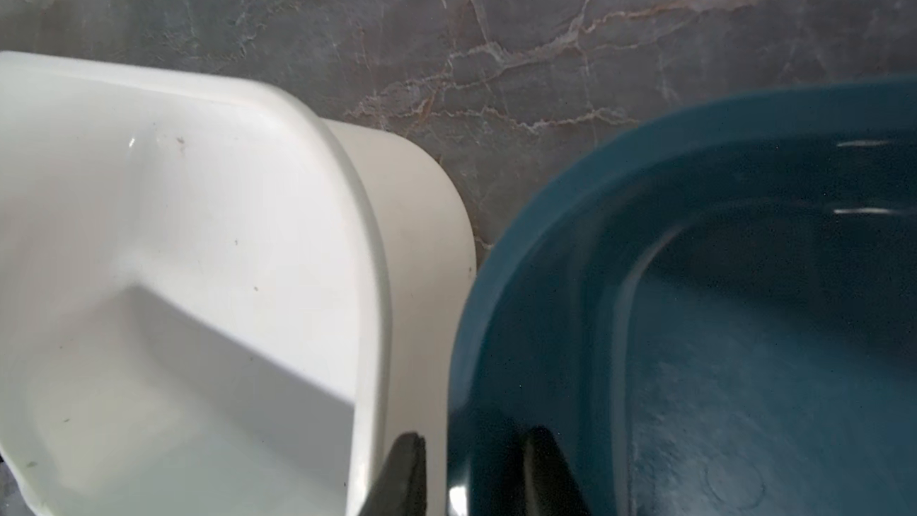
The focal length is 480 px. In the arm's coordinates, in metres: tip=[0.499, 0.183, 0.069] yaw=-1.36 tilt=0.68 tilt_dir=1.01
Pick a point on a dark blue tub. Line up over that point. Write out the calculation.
Dark blue tub: at (816, 311)
Spot straight below the gripper: (472, 470)
Error right in the image ≈ 0.061 m
Error up in the image ≈ 0.028 m
Image right, in the arm's axes = (cos(yaw), sin(yaw)) = (cos(-1.36), sin(-1.36)) = (0.209, -0.978)
Image up, in the arm's axes = (-sin(yaw), cos(yaw)) = (0.978, 0.209)
Move = error right * image right + error up * image up = 0.061 * (0.209, -0.978) + 0.028 * (0.978, 0.209) = (0.040, -0.054) m
Goal = tip + move = (0.499, 0.183) + (0.040, -0.054) = (0.539, 0.129) m
Distance to move = sqrt(0.040^2 + (-0.054)^2) = 0.067 m
Lined up already (within 0.02 m)? 0.067 >= 0.02, so no
